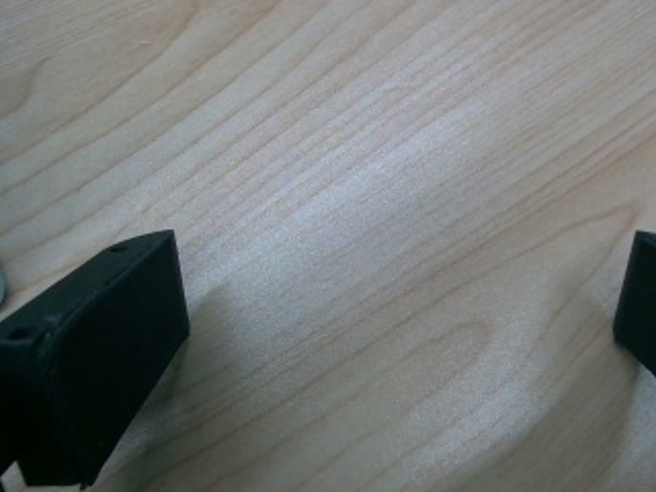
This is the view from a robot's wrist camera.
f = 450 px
| the spot at pixel (591, 271) range from camera (centimeters) | 10 |
| the spot at pixel (562, 452) camera distance (centimeters) | 8 |
| camera-to-spot at pixel (640, 154) distance (centimeters) | 11 |
| camera depth of the spot at pixel (138, 292) (centimeters) | 7 |
| the spot at pixel (244, 384) distance from lens (centimeters) | 9 |
